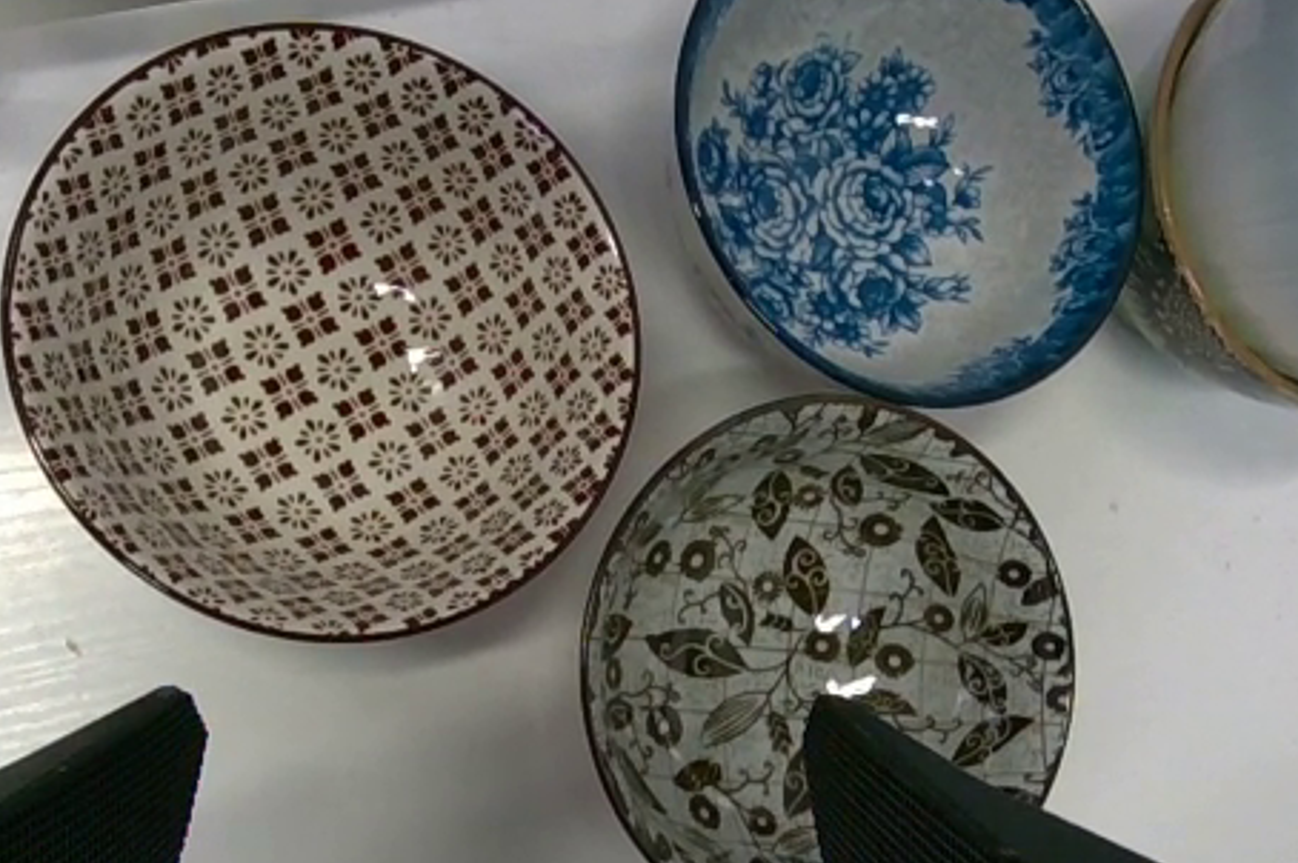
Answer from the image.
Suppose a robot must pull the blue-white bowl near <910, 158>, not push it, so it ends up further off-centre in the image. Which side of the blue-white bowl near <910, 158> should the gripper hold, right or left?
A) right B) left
A) right
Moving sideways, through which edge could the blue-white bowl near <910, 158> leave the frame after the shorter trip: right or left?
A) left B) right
B) right
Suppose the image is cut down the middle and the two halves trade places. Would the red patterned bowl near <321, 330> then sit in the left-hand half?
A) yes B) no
B) no
